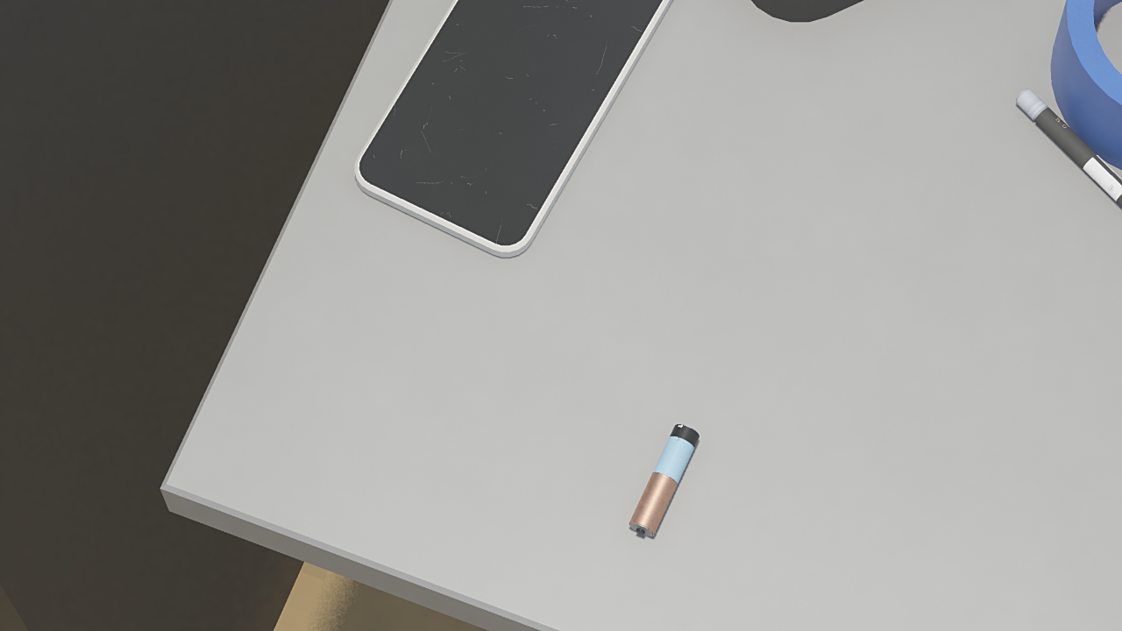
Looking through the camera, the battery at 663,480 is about 1145 mm away.
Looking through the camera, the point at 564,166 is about 1200 mm away.
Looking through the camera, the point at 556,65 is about 1218 mm away.
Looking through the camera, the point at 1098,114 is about 1181 mm away.
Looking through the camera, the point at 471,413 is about 1168 mm away.
